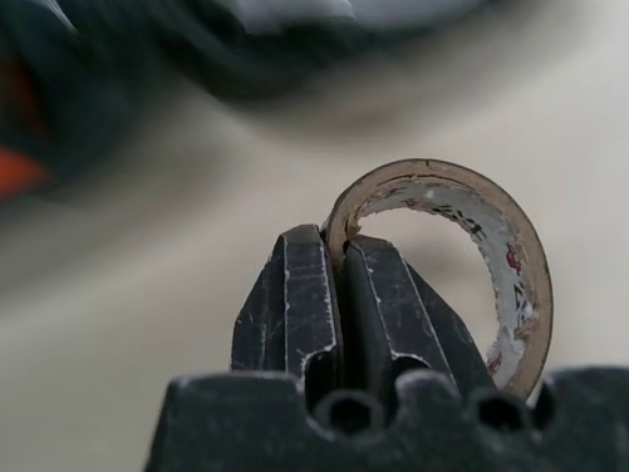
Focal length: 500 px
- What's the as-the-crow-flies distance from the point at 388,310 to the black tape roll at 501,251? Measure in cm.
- 5.3 cm.
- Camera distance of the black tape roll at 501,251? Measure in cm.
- 11.3 cm.
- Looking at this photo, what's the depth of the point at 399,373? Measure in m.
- 0.063 m.
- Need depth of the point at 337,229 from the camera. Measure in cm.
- 10.1 cm.
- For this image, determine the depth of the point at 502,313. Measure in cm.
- 11.2 cm.
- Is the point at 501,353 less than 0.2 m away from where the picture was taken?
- Yes.
